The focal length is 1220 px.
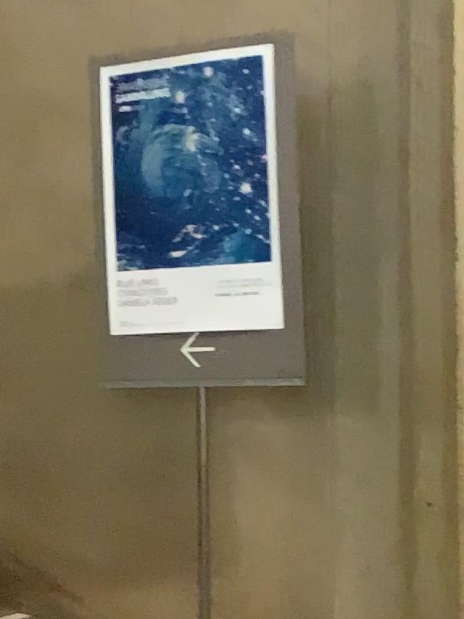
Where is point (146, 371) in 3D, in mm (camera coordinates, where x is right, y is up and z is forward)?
(-188, -137, 2698)

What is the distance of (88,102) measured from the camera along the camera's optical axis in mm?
3254

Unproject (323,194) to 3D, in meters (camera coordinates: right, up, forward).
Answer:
(0.21, 0.26, 2.80)

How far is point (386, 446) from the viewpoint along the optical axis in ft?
8.72

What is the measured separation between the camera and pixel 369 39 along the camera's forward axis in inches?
108

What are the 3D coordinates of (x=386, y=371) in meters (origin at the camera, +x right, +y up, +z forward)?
(0.34, -0.14, 2.65)

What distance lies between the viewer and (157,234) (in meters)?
2.65

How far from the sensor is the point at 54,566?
325 centimetres

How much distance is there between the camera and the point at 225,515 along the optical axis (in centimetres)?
294

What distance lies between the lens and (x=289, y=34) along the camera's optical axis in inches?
113

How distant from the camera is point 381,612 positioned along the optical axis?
2.67m

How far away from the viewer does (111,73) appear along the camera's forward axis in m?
2.70
